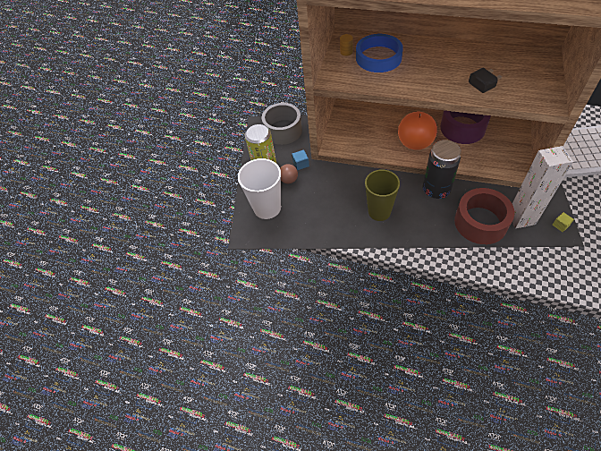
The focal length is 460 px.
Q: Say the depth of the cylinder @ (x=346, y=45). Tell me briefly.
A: Measured from the camera, the cylinder @ (x=346, y=45) is 91.0 cm away.
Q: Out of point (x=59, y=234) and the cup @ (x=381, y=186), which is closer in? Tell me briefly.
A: Between point (x=59, y=234) and the cup @ (x=381, y=186), the one closer to the camera is the cup @ (x=381, y=186).
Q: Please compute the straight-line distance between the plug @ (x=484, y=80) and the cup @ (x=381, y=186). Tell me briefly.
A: As the crow flies, the plug @ (x=484, y=80) to the cup @ (x=381, y=186) is 27.2 cm.
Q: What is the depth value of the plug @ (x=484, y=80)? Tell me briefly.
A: Measured from the camera, the plug @ (x=484, y=80) is 82.0 cm away.
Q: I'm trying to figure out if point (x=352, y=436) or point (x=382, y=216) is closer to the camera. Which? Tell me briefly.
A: Of point (x=352, y=436) and point (x=382, y=216), the shallower in depth is point (x=382, y=216).
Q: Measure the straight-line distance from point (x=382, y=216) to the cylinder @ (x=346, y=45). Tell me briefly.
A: The direct distance between point (x=382, y=216) and the cylinder @ (x=346, y=45) works out to 34.9 cm.
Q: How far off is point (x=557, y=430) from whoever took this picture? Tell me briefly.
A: The camera sees point (x=557, y=430) at a depth of 131.2 cm.
